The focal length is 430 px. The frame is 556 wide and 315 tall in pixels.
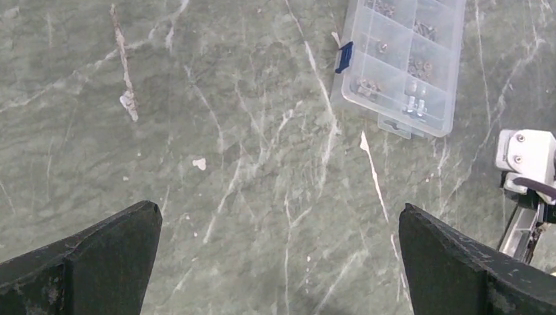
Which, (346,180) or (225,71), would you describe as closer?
(225,71)

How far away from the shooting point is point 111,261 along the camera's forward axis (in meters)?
0.111

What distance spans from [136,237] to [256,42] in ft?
1.088

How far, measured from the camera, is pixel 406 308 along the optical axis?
44.7 cm

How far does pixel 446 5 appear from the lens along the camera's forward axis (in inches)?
19.42

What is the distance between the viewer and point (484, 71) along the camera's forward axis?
1.825 ft

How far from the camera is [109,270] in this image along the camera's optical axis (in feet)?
0.363

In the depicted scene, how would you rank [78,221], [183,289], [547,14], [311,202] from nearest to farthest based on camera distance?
[78,221], [183,289], [311,202], [547,14]

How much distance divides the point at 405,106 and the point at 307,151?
114 millimetres

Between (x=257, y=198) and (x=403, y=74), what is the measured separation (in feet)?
0.660

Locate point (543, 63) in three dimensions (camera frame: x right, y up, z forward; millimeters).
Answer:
(387, 137, 610)

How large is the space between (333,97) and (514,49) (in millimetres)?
320

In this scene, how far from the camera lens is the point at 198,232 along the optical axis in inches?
14.87

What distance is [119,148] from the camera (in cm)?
36.4

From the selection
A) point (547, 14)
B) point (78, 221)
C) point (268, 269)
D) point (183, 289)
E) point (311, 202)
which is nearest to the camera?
point (78, 221)

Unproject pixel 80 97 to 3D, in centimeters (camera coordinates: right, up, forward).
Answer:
(-16.1, 4.9, 35.8)

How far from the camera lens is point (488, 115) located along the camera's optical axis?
545 mm

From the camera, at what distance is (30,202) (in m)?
0.332

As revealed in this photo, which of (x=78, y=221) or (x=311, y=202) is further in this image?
(x=311, y=202)

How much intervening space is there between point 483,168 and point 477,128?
0.167 feet

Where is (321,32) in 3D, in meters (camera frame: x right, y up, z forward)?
(0.047, 0.134, 0.463)

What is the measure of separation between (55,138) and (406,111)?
326 millimetres

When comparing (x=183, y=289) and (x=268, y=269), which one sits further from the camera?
(x=268, y=269)
